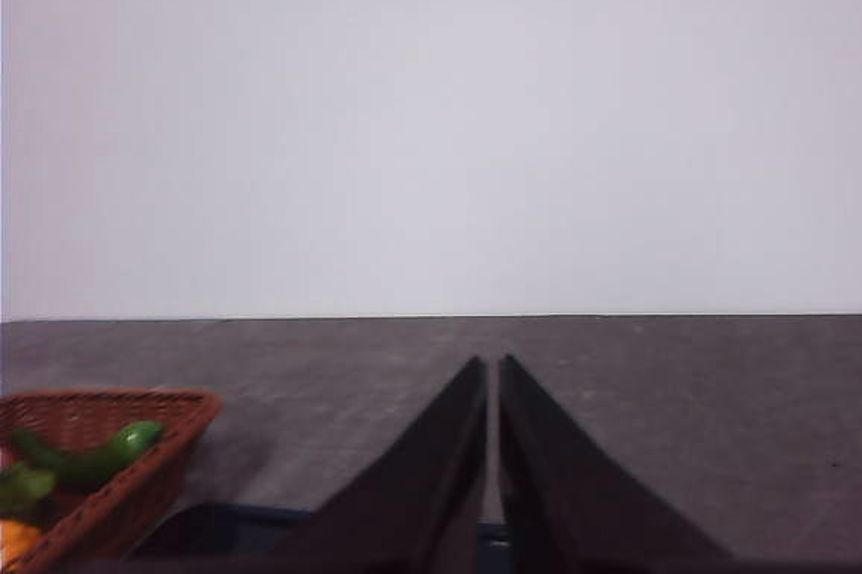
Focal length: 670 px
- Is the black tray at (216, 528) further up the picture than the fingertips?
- No.
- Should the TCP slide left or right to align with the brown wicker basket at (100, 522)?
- Left for the brown wicker basket at (100, 522).
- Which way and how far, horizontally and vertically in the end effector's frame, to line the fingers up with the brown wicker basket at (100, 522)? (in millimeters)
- It's 212 mm to the left and 218 mm down.
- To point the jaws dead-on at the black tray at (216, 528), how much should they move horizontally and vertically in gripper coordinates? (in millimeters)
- To center the black tray at (216, 528) on the tool axis, the gripper moves 172 mm to the left and 267 mm down.
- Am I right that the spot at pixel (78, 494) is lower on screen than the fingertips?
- Yes.
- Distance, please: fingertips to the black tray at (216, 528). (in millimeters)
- 387 mm from the fingertips.
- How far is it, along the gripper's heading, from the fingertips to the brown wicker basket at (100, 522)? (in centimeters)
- I'd say 17.8 cm.
